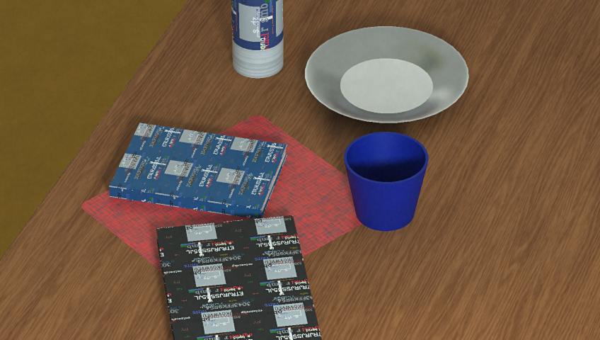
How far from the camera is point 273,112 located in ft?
10.238

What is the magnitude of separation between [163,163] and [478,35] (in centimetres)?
45.3

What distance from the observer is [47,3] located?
16.000 ft

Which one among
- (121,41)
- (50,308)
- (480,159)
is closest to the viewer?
(50,308)

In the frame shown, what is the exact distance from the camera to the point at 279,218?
9.658ft

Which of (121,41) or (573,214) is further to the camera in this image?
(121,41)

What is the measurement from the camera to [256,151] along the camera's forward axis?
9.971 feet

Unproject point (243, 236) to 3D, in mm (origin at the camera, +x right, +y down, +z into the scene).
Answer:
(-61, 71, 2920)

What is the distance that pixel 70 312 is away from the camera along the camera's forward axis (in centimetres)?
284.8

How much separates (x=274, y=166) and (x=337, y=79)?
0.626 ft

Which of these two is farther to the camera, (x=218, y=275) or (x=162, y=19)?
(x=162, y=19)

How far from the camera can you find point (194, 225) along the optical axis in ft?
9.628

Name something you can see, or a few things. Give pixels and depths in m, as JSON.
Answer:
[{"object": "plate", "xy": [386, 74], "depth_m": 3.171}]

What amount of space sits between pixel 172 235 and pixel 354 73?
0.371 meters

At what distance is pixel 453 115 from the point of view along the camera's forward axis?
311.6 centimetres

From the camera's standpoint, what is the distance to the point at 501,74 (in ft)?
10.424

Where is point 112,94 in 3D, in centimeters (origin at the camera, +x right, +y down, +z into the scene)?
(-32.3, -13.0, 465.9)

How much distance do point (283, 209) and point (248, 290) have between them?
0.160 metres
